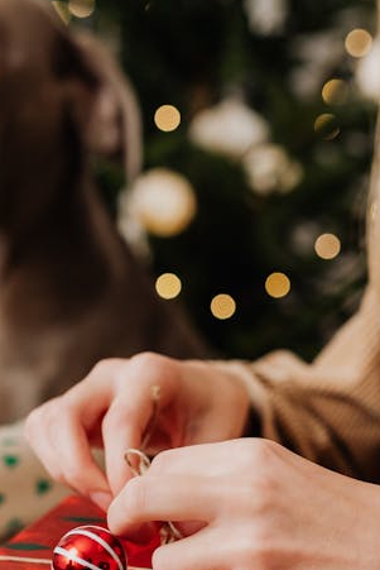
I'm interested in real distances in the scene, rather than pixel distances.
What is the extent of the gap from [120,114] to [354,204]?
59cm

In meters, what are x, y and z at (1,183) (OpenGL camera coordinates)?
(-0.29, 0.15, -1.81)

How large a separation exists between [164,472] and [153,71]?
63.6 inches

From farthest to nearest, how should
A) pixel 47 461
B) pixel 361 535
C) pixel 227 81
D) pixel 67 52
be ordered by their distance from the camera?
pixel 227 81 → pixel 67 52 → pixel 47 461 → pixel 361 535

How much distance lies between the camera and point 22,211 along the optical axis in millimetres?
1824

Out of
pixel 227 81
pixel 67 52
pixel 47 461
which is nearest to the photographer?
pixel 47 461

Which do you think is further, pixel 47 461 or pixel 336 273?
pixel 336 273

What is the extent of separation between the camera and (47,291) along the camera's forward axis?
183 centimetres

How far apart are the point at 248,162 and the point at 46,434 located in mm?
1292

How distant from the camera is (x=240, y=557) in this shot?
630mm

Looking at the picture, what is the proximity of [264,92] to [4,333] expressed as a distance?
2.44ft

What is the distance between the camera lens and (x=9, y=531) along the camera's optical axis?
107 cm

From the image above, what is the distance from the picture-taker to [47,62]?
178 cm

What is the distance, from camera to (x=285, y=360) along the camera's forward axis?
112cm

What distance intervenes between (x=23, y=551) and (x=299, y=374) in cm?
43

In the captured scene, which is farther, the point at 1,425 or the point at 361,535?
the point at 1,425

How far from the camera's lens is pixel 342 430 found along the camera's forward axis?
1103 mm

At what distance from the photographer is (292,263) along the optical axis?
217cm

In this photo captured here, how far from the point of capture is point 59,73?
1814mm

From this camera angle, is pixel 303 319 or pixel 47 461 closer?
pixel 47 461

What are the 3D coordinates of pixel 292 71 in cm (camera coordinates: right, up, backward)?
(19, 39, -227)

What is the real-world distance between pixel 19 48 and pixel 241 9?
554 millimetres

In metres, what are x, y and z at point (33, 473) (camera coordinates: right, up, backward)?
(-0.15, -0.18, -1.10)
